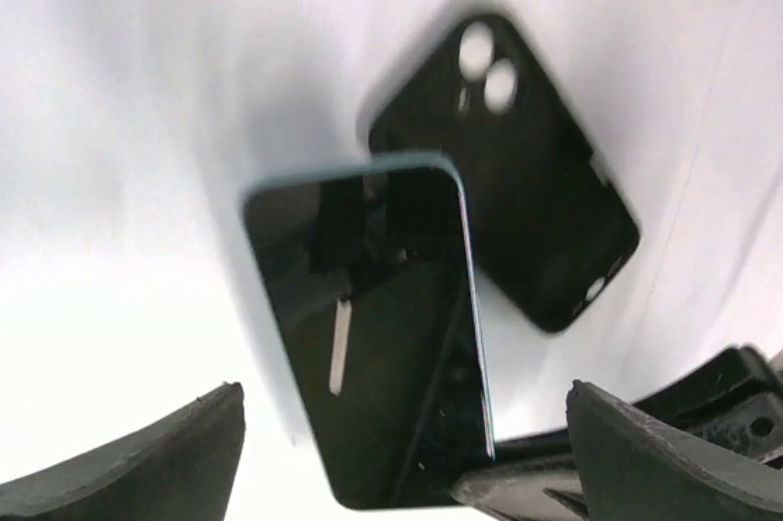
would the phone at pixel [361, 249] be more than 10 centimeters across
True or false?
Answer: False.
